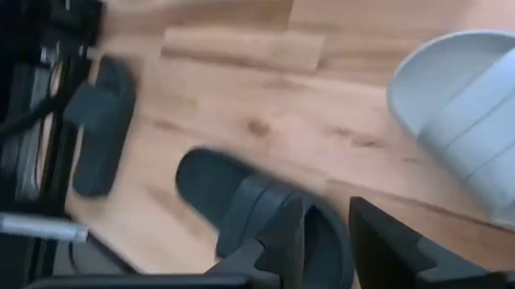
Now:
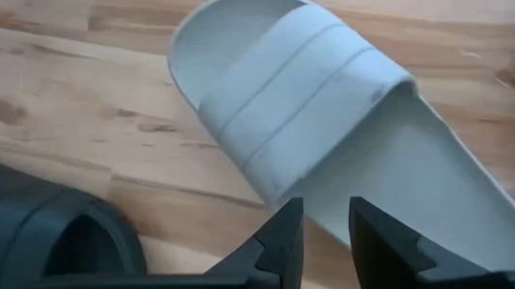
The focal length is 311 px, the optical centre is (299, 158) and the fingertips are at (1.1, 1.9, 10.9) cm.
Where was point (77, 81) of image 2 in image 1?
[308, 107]
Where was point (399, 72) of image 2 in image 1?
out of view
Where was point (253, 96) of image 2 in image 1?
[478, 122]
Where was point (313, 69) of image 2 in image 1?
out of view
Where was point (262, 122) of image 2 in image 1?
[487, 143]
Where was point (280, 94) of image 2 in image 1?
[505, 120]
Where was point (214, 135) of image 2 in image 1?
[435, 152]
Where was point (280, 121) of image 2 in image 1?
[506, 143]
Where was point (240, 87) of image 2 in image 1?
[464, 114]
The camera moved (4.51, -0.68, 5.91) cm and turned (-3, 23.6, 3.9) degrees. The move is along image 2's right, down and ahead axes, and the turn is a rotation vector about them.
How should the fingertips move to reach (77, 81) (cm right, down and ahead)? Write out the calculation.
Match in image 1: (308, 107)
Lens distortion: small
Corrected for the turn = (308, 107) rotated by (3, -23.6, -3.9) degrees = (169, 89)
Parallax in x = 169 - 77 = 92 px
Pixels from centre = 169 - 299 = -130 px
Depth = (focal length * move right - pixels from centre * move ahead) / parallax = (311 * 4.51 - (-130) * 5.91) / 92 = (1402.61 - (-768.3)) / 92 = 2170.91 / 92 = 23.6 cm
Right of the camera: about -17.1 cm
Down from the camera: about -5.9 cm
Offset = (right, down, depth) - fingertips = (-17.1, -5.9, 23.6) - (1.1, 1.9, 10.9) = (-18.2, -7.8, 12.7) cm
Between the fingers? no
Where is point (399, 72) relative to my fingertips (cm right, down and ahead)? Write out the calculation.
Match in image 1: out of view, so can't triangulate
Depth by eye: about 13.8 cm
Right of the camera = (x - centre x) * depth / focal length = (399 - 299) * 13.8 / 311 = 4.4 cm
Down from the camera = (y - centre y) * depth / focal length = (72 - 158) * 13.8 / 311 = -3.8 cm
Offset = (right, down, depth) - fingertips = (4.4, -3.8, 13.8) - (1.1, 1.9, 10.9) = (3.3, -5.7, 2.9) cm
Between the fingers? no
